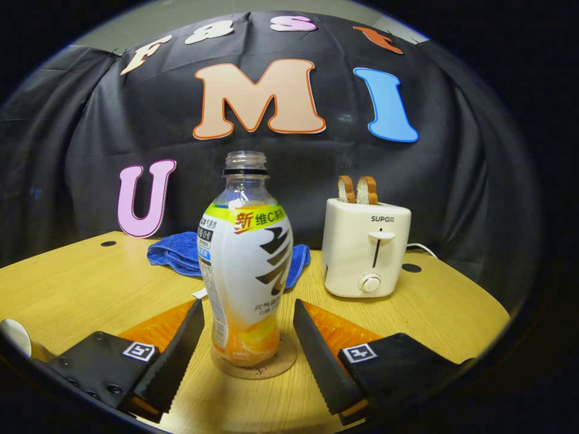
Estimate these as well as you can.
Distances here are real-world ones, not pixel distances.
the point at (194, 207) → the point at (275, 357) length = 0.508 meters.
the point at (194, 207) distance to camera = 0.529 meters.
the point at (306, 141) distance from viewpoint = 0.474 meters.
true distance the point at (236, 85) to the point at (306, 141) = 0.298 meters.
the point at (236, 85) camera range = 0.441 meters.
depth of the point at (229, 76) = 0.433 meters.
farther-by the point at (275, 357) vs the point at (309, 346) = 0.058 meters.
